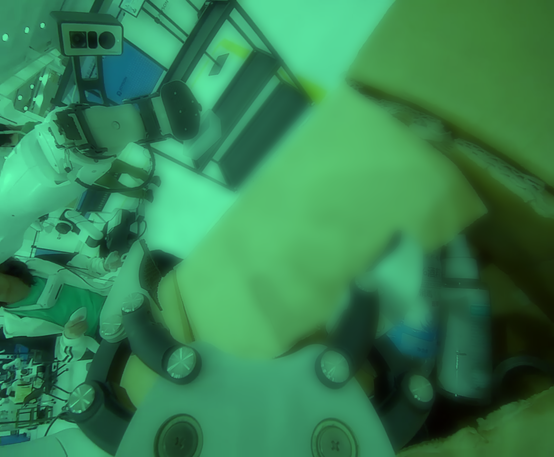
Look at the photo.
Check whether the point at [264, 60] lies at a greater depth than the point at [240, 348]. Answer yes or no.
yes
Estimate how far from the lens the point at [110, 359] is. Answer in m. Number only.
0.069
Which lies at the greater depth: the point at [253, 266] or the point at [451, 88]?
point at [253, 266]
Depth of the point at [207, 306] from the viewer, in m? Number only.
0.184
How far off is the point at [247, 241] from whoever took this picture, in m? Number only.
0.180
